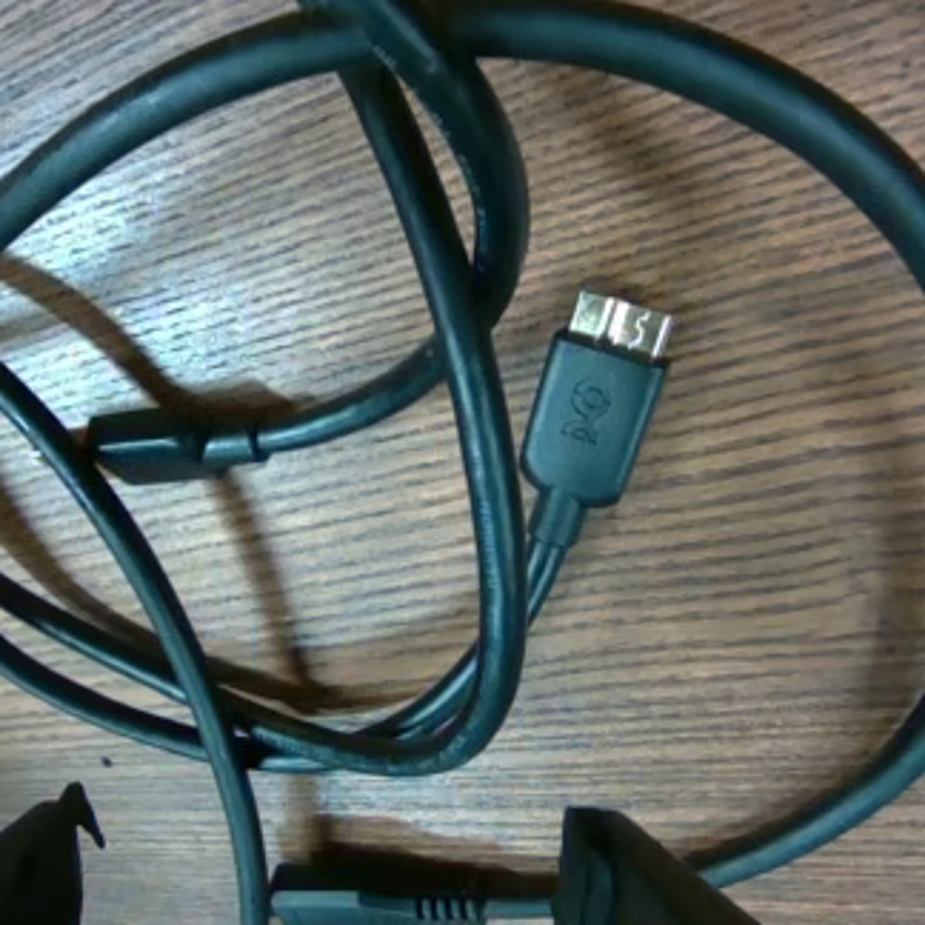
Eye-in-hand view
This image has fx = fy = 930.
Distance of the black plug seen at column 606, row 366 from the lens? 4.6 in
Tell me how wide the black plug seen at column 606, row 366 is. 0.6 in
